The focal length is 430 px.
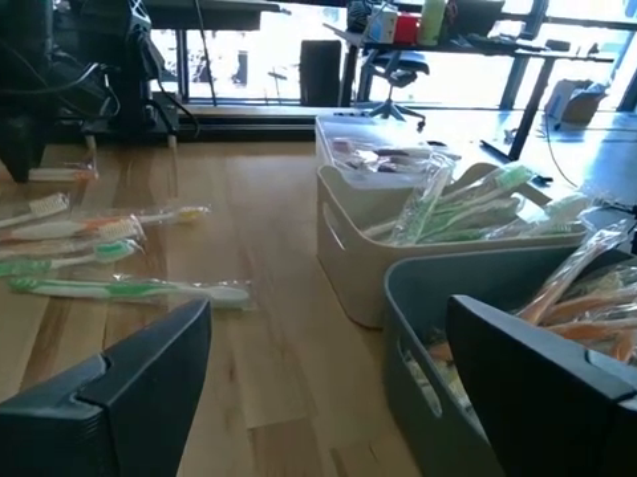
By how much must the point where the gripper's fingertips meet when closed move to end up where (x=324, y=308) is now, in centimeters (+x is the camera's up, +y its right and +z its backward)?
(-3.7, -0.1, -23.6)

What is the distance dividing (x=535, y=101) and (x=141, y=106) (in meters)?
2.928

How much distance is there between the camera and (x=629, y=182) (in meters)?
3.007

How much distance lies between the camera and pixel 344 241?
31.7cm

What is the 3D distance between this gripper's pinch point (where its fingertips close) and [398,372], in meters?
0.154

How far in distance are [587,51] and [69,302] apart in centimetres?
324.0

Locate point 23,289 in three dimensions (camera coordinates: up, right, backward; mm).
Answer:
(-39, -227, -317)

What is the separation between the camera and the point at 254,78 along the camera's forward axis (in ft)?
11.002

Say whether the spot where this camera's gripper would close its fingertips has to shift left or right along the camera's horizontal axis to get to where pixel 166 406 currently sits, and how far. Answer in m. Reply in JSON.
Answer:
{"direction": "left", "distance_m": 0.032}

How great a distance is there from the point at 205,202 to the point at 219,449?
0.970 ft

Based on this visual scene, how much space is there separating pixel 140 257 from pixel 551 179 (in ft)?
9.971

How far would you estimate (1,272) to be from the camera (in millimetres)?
327

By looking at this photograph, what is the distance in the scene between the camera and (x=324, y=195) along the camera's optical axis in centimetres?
35.6

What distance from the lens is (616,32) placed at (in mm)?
4099

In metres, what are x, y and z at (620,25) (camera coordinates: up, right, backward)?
(1.944, 2.746, -4.041)

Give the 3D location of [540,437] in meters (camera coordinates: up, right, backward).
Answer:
(-0.034, 0.038, -0.075)

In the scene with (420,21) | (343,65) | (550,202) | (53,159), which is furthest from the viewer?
(343,65)

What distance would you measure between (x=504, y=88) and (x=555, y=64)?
1.068m

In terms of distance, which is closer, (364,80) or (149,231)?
(149,231)

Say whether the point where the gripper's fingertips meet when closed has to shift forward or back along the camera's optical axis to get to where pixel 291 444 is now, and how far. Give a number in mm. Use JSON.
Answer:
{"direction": "forward", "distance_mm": 133}

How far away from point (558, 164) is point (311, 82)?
6.103ft

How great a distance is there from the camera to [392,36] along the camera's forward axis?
2.179 m

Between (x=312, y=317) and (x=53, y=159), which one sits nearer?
(x=312, y=317)

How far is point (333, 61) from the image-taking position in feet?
9.988

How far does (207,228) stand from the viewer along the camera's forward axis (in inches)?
16.78

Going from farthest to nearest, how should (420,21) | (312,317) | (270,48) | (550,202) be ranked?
(270,48), (420,21), (550,202), (312,317)

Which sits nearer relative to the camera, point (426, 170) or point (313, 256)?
point (313, 256)
